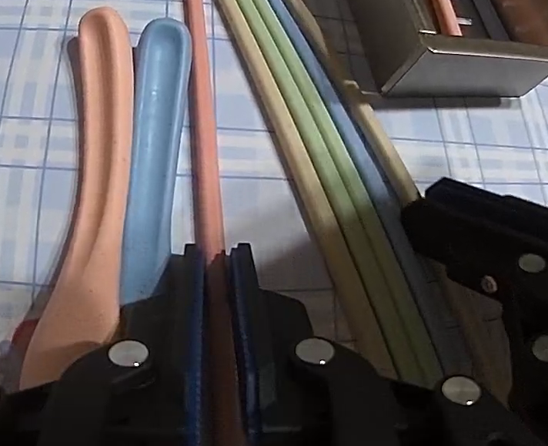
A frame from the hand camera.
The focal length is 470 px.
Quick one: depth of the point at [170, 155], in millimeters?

132 millimeters.

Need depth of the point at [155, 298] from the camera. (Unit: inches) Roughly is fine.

4 inches from the camera.

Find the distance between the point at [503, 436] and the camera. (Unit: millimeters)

That's 65 millimeters.

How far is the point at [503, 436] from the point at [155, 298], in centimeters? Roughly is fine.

Looks like 7 centimeters.

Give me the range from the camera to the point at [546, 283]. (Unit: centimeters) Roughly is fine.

Depth: 10 centimeters.

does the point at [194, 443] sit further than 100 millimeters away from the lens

No.

